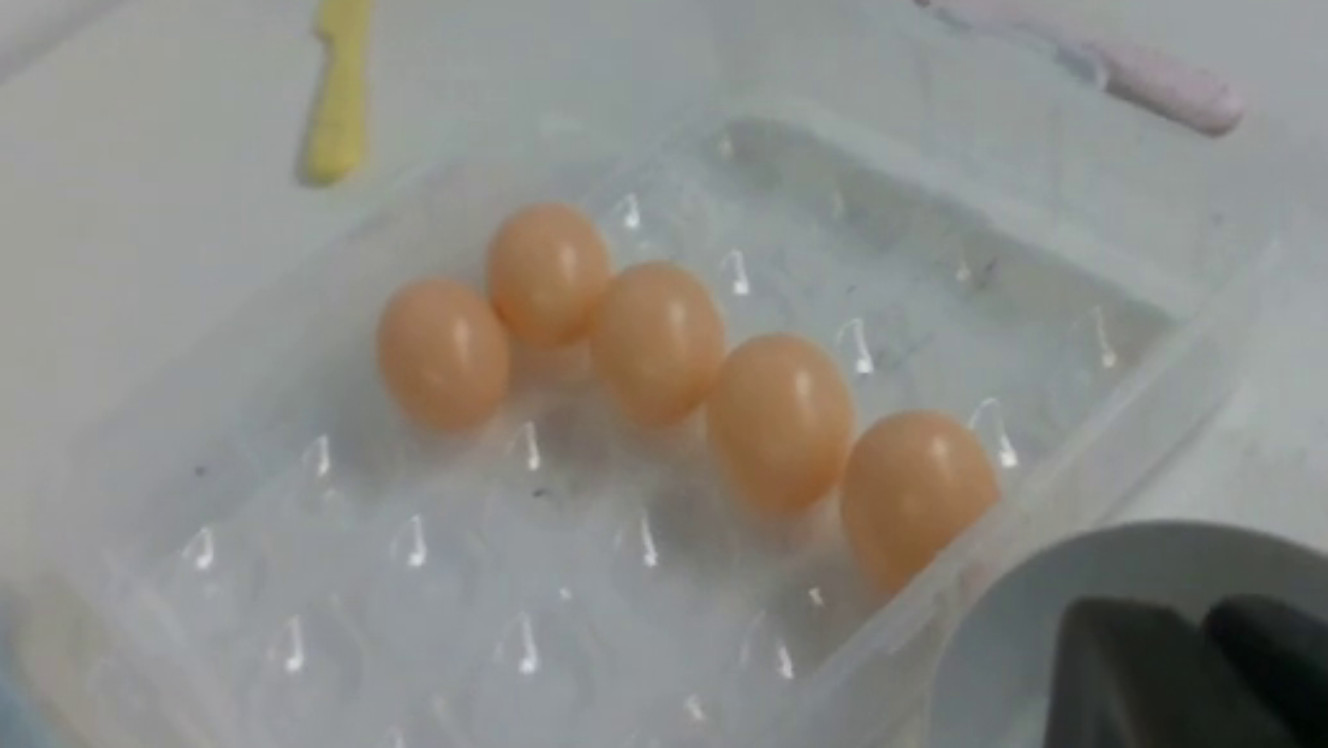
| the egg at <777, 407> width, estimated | 41 mm. |
